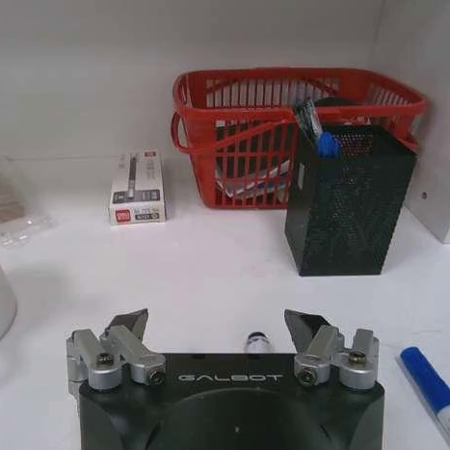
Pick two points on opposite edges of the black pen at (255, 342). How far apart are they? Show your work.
Real size ≈ 1.7 cm
Edge pixels: (246, 342), (270, 342)
Size in the image = 270 − 246 = 24 px
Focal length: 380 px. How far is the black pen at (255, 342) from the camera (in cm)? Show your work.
Distance = focal length × real size / size in the image = 380 × 1.7 / 24 = 26.9 cm
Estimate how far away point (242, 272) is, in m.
0.33
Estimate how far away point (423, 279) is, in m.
0.32
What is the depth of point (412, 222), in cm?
39.3
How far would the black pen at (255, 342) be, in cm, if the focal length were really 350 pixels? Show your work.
Distance = focal length × real size / size in the image = 350 × 1.7 / 24 = 24.8 cm
